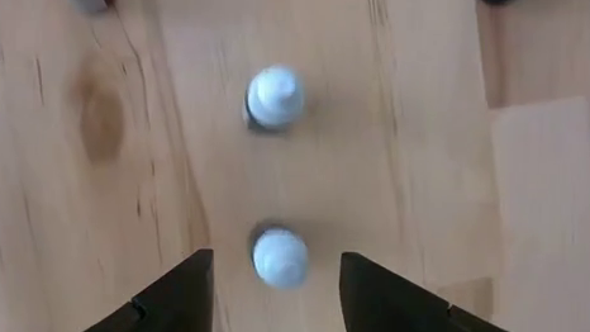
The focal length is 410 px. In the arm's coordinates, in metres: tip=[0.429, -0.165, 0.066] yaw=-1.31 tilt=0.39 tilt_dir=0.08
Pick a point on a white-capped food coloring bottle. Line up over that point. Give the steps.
White-capped food coloring bottle: pixel (279, 257)
Going straight down, the gripper lands at: (278, 265)
Gap right in the picture ≈ 0.000 m
Gap up in the picture ≈ 0.003 m
Picture right, in the arm's axes = (cos(yaw), sin(yaw)) = (cos(-1.31), sin(-1.31)) = (0.258, -0.966)
Picture up, in the arm's axes = (-sin(yaw), cos(yaw)) = (0.966, 0.258)
Move = gap right × picture right + gap up × picture up = 0.000 × (0.258, -0.966) + 0.003 × (0.966, 0.258) = (0.003, 0.001) m
New position = tip + move = (0.429, -0.165) + (0.003, 0.001) = (0.432, -0.164) m
Length of the move = √(0.003² + 0.001²) = 0.003 m
Lined up before moving (within 0.02 m)? 0.003 < 0.02, so yes
